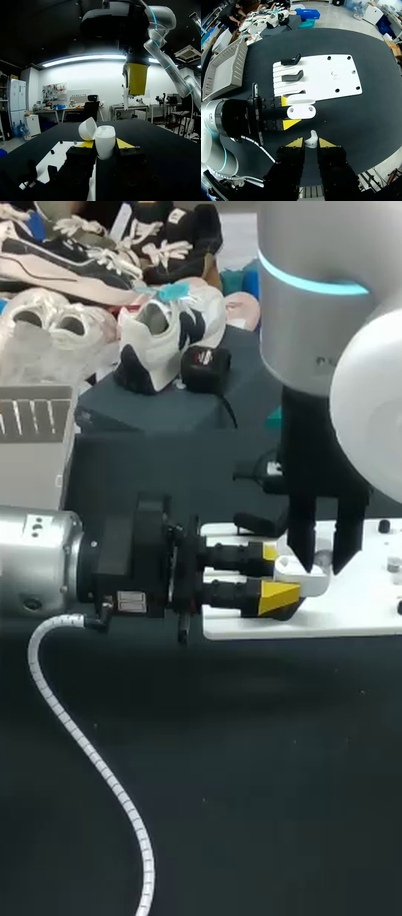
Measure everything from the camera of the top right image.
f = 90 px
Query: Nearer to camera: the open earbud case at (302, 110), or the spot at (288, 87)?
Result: open earbud case at (302, 110)
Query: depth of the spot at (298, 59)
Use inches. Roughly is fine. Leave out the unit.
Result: 10
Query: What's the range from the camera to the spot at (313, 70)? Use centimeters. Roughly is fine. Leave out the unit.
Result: 28
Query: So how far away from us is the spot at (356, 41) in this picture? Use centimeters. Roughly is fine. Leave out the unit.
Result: 29
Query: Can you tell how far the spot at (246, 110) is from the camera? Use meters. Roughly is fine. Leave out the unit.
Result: 0.16
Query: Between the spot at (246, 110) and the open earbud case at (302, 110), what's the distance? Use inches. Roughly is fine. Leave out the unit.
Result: 5
